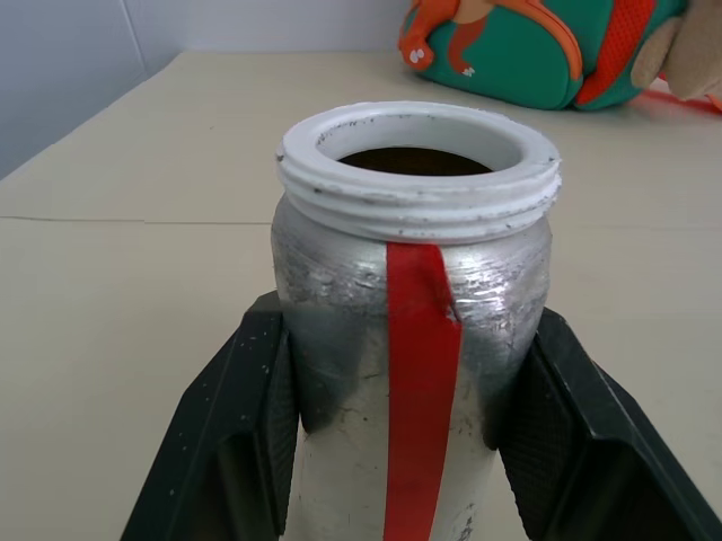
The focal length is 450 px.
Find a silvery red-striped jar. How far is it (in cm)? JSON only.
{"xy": [415, 326], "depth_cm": 5.8}
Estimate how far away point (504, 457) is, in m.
0.079
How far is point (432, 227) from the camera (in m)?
0.056
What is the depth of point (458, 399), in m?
0.064
